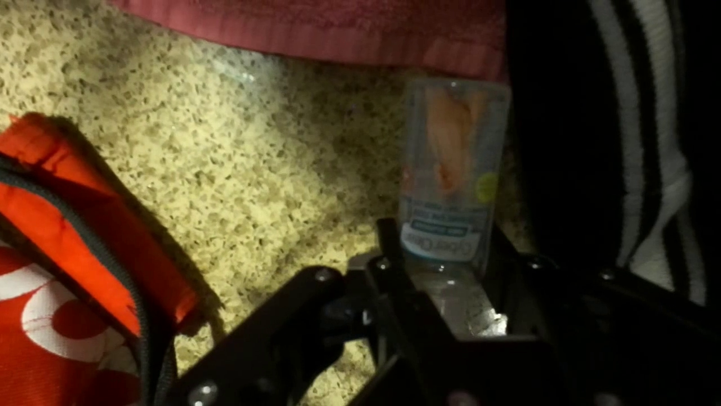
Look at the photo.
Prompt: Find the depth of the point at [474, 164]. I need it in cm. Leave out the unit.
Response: 13.3

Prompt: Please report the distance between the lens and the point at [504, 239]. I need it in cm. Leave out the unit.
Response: 14.6

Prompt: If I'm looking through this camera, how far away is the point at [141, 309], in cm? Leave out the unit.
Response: 15.3

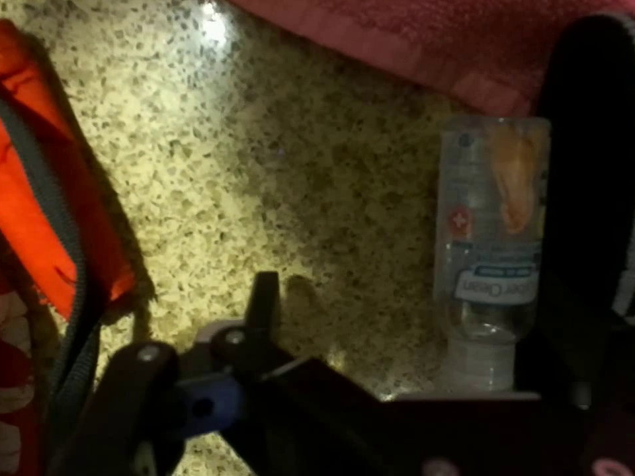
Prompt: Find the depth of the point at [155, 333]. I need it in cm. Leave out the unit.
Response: 19.8

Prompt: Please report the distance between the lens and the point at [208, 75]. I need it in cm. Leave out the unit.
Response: 17.9

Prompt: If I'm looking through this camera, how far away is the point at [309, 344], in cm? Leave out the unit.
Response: 19.7

